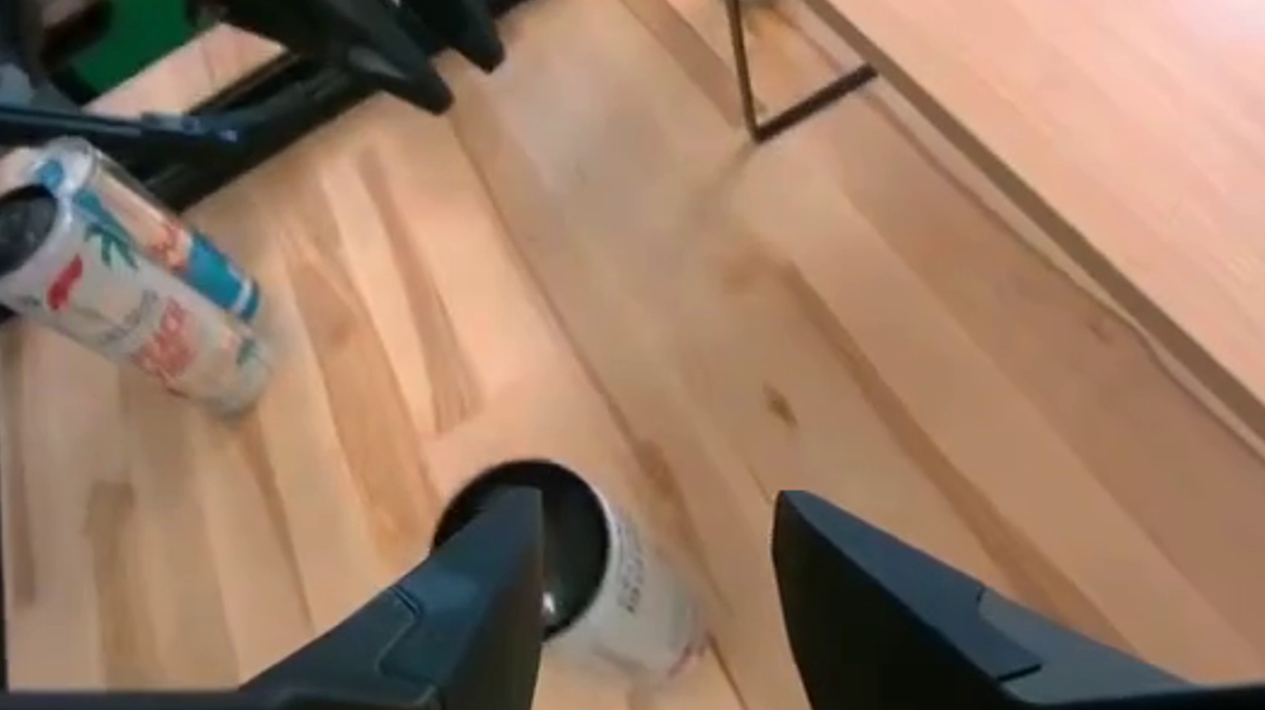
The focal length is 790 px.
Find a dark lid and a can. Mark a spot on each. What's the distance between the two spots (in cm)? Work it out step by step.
Dark lid: at (10, 225), depth ≈ 35.8 cm
Can: at (47, 262), depth ≈ 35.0 cm
Gap in the image plane ≈ 2.9 cm
Depth gap = 35.8 - 35.0 = 0.8 cm
Straight-line distance = √(gap in the image plane² + depth gap²) = √(2.9² + 0.8²) = 3.0 cm
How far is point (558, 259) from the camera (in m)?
0.456
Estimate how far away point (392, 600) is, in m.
0.073
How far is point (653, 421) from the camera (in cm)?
39.6
